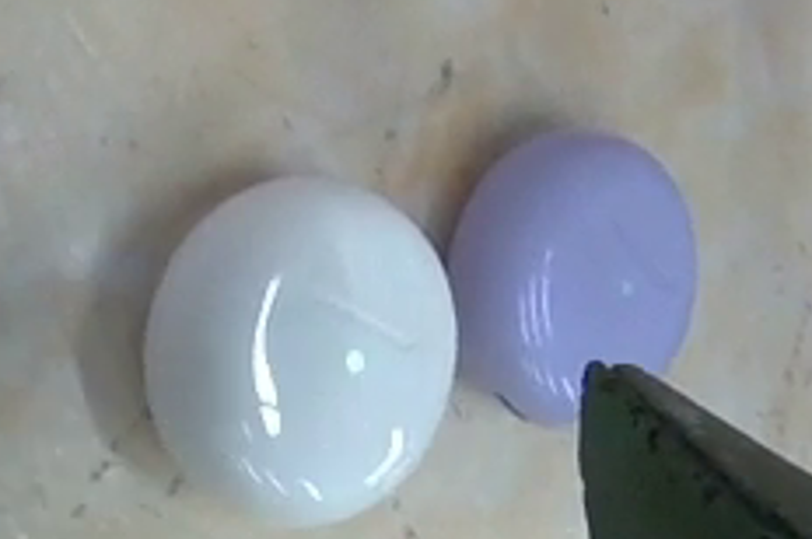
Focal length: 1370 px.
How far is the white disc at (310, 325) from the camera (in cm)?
19.2
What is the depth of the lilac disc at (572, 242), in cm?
22.2
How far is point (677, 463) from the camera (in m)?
0.116
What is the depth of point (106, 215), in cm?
18.9
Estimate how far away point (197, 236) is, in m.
0.188
